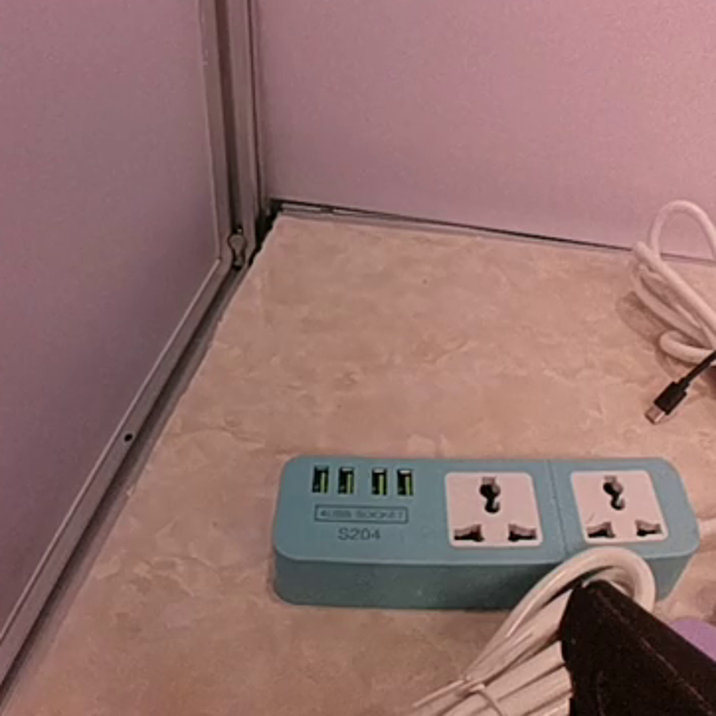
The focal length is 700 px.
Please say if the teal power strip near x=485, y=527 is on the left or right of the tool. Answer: right
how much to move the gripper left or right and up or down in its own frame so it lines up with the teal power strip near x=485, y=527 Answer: right by 7.8 centimeters and down by 8.6 centimeters
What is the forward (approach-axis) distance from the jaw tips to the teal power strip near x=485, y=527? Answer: approx. 10.4 centimeters
